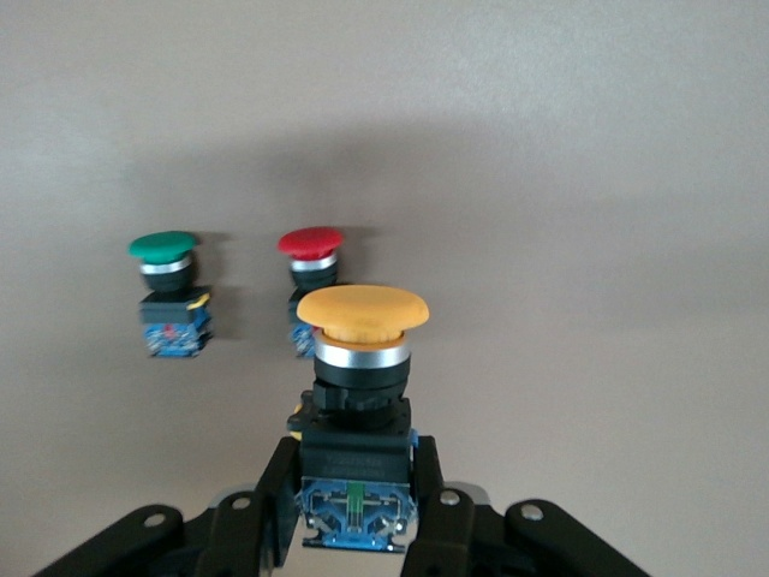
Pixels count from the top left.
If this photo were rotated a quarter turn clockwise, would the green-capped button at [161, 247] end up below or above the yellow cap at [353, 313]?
above
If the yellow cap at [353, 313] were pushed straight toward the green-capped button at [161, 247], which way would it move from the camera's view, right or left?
left
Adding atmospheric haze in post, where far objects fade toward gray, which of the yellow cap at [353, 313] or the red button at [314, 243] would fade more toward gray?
the red button
